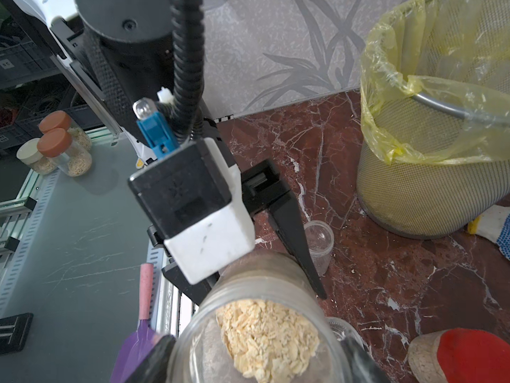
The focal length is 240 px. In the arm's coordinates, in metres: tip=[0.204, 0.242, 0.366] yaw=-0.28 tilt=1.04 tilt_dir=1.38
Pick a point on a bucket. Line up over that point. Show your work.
Bucket: at (436, 193)
Where the gripper would land: (267, 352)
Offset right in the picture ≈ 0.232 m
Offset up in the picture ≈ 0.194 m
Picture right, in the arm's axes = (cos(yaw), sin(yaw)) = (cos(-0.28), sin(-0.28)) = (0.961, -0.276)
Picture up, in the arm's axes = (-sin(yaw), cos(yaw)) = (0.276, 0.961)
Move = offset right · picture right + offset up · picture up = 0.232 · (0.961, -0.276) + 0.194 · (0.276, 0.961) = (0.276, 0.122) m
Target = tip + move = (0.204, 0.242) + (0.276, 0.122) = (0.480, 0.364) m
Distance to move = √(0.276² + 0.122²) = 0.302 m
Lined up before moving (within 0.02 m)? 0.302 ≥ 0.02, so no
